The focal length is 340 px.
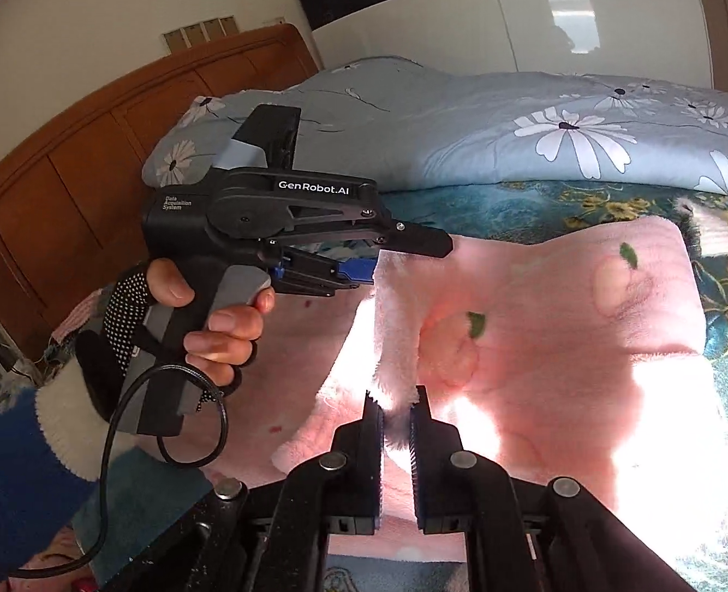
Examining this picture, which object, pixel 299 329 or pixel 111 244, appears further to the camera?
pixel 111 244

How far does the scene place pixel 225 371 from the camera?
17.0cm

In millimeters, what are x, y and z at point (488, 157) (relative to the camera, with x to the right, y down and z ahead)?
(168, -193, 410)

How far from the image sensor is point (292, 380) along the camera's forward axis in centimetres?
24.9

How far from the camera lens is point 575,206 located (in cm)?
33.0

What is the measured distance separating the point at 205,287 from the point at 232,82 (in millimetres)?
1348

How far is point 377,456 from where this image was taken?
81mm

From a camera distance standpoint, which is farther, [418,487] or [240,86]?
[240,86]

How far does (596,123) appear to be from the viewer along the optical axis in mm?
372

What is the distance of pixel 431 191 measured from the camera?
1.570ft

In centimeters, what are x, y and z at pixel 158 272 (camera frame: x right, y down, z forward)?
(-10.7, -1.3, 14.9)

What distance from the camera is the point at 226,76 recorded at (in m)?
1.062

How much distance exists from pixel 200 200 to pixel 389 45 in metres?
1.778

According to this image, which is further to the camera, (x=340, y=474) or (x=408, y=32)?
(x=408, y=32)

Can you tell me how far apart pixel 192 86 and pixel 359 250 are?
111.8 centimetres

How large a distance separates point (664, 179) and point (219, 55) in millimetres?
1505

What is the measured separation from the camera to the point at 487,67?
125.8cm
